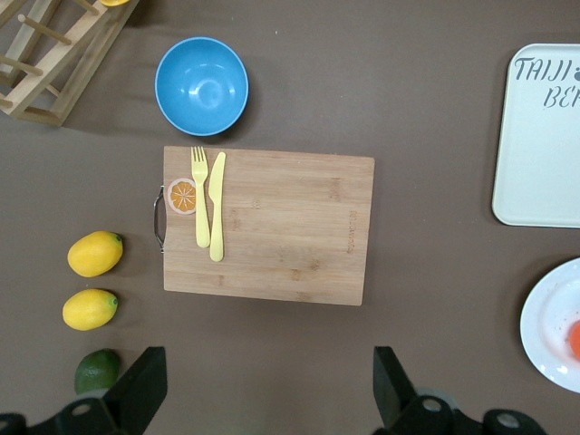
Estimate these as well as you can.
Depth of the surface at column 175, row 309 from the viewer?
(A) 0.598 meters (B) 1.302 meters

A

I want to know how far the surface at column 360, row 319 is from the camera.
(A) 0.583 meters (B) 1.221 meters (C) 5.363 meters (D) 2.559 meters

A

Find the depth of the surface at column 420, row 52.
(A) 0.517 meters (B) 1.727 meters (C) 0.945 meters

A

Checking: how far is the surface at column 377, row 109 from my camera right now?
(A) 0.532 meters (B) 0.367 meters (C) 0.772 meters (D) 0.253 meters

A

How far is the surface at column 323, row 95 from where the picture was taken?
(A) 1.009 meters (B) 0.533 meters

B

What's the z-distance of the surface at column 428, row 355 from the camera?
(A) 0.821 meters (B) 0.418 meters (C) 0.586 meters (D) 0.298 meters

C

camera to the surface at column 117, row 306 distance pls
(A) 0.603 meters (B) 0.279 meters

A

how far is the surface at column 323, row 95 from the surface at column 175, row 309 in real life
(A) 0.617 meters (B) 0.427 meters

B

